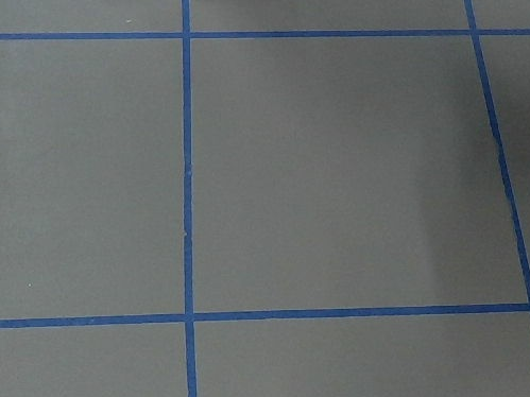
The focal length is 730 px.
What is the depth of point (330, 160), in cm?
93.0
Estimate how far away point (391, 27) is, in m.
1.021
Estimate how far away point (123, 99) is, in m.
0.954
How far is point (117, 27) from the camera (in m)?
1.004
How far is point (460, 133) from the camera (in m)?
0.960
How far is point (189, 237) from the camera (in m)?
0.878
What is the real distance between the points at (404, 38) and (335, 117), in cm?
16.6
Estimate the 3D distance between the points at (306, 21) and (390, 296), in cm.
40.9
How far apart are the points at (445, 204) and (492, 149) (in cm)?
10.9
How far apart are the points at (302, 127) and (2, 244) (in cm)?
39.8
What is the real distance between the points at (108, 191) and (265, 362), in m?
0.281
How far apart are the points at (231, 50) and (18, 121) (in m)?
0.296
